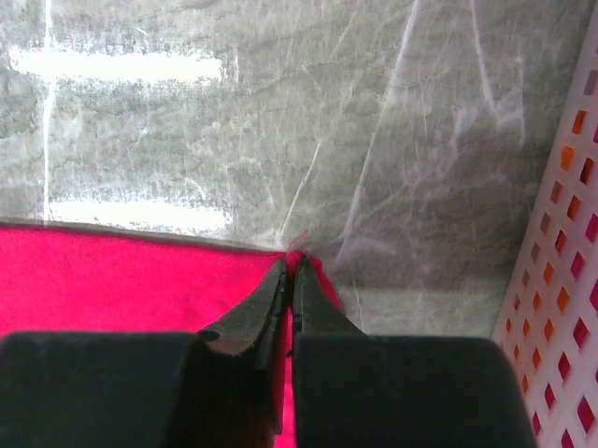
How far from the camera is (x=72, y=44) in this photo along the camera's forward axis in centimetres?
12.0

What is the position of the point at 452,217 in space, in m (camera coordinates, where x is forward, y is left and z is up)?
(0.140, -0.056, 0.002)

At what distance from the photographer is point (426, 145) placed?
129 mm

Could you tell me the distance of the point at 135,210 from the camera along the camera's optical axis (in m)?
0.144

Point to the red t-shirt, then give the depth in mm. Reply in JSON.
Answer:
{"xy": [121, 280], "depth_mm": 156}

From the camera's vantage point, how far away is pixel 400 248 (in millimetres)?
147

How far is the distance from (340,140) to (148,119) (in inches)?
2.69

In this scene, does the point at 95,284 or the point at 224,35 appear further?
the point at 95,284

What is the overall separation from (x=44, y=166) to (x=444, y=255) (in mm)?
158

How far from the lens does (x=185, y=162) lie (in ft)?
0.443

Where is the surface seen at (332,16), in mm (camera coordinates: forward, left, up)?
(114, -8, 64)

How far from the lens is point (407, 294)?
0.155 meters

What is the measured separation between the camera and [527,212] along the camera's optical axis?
0.139 meters

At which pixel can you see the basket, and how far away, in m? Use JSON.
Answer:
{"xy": [560, 233], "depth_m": 0.103}

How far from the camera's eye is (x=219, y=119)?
5.05 inches

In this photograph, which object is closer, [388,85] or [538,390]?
[538,390]

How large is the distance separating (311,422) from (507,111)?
12.8 cm

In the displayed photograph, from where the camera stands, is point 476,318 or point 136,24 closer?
point 136,24

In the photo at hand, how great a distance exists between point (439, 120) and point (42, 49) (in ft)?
0.444
